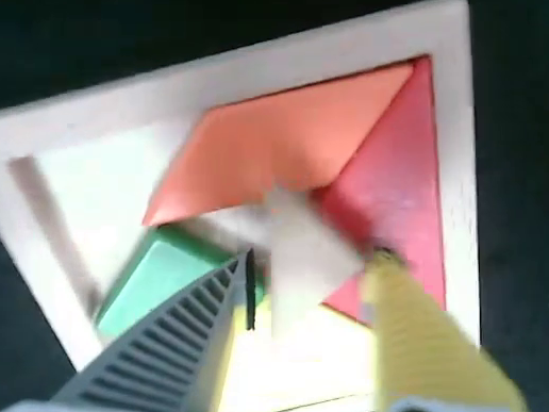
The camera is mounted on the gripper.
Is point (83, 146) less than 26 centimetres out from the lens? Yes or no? Yes.
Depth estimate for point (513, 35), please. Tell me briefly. Maybe 11.1 centimetres.
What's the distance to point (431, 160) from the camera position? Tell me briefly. Looks like 12.1 centimetres.
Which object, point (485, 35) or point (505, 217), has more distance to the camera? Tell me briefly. Point (505, 217) is farther.
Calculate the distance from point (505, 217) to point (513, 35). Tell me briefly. 5.1 centimetres or so.
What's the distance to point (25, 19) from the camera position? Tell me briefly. Roughly 9.9 centimetres from the viewpoint.
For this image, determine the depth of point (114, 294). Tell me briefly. Somewhere near 12.9 centimetres.
